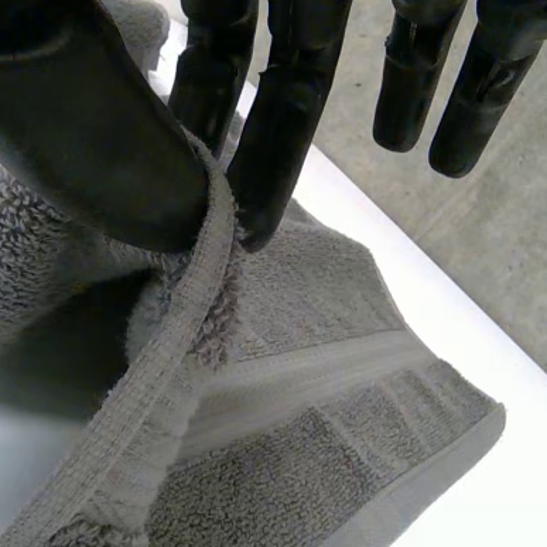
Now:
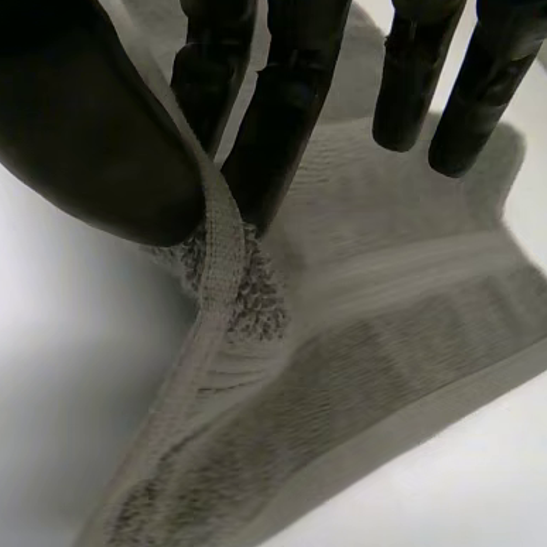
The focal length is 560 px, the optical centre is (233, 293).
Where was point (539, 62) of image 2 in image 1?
[378, 207]
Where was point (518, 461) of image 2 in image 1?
out of view
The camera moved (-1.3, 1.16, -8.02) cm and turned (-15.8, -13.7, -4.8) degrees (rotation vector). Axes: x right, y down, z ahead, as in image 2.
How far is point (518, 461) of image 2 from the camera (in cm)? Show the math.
Match in image 1: out of view, so can't triangulate
Estimated depth ≈ 31.2 cm
